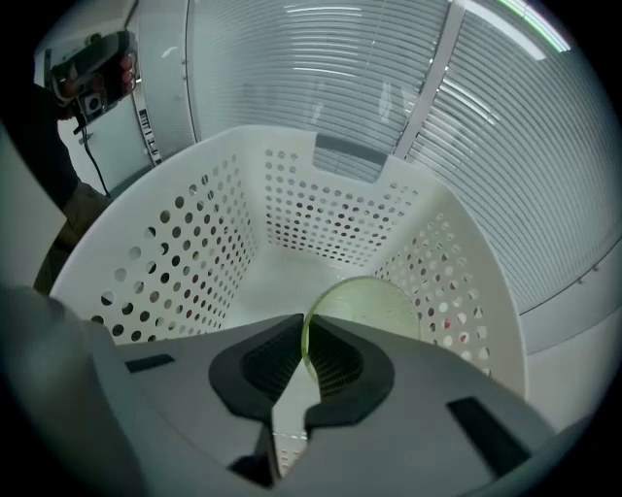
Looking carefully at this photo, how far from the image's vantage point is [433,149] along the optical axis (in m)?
0.296

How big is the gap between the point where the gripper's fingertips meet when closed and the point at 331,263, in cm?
19.1

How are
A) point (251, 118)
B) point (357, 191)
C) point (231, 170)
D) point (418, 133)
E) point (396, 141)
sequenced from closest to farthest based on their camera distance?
point (231, 170)
point (357, 191)
point (418, 133)
point (396, 141)
point (251, 118)

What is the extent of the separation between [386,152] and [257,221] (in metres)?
0.432

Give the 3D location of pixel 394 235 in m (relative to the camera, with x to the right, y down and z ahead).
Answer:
(0.128, -0.016, 0.207)

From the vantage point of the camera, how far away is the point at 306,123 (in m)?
0.426

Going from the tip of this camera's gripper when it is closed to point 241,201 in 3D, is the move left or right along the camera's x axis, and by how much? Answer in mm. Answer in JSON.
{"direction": "left", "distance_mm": 85}

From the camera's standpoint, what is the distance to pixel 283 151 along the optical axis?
0.154 metres

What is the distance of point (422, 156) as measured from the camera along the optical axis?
0.328 metres

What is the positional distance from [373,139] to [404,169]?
34.4cm

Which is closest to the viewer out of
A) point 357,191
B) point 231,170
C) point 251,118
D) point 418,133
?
point 231,170

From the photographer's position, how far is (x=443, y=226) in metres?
0.136

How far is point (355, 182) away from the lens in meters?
0.166

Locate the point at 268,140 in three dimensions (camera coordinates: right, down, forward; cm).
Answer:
(-4.8, -12.2, 14.4)

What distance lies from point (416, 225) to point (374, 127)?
0.365 meters

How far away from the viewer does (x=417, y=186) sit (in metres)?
0.148

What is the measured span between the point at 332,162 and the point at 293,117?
0.728ft

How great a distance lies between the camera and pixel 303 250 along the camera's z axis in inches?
10.95

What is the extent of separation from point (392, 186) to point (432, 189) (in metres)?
0.052

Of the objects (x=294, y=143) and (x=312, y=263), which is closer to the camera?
(x=294, y=143)

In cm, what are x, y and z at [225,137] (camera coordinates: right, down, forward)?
(-8.5, -11.0, 11.6)

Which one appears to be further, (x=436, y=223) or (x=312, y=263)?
(x=312, y=263)

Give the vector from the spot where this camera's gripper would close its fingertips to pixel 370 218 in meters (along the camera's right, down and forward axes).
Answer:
(0.093, -0.092, 0.091)

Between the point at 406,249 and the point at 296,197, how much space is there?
6.88 inches

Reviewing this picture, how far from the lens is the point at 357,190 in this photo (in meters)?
0.173
